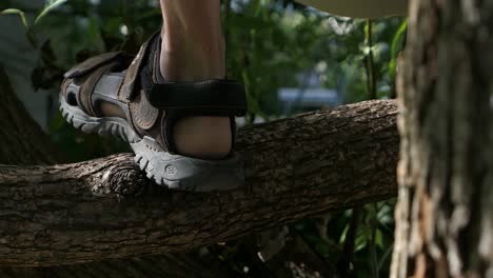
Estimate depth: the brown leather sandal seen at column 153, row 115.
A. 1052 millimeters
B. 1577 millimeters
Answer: B.
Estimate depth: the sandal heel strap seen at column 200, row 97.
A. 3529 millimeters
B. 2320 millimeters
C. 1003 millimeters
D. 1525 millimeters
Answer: D.
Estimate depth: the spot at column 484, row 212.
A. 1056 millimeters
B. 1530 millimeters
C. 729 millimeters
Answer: A.
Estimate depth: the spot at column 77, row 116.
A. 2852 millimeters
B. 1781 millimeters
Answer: B.
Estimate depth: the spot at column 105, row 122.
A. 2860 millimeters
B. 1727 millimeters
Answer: B.
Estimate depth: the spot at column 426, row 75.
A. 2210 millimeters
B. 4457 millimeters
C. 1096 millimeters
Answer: C.
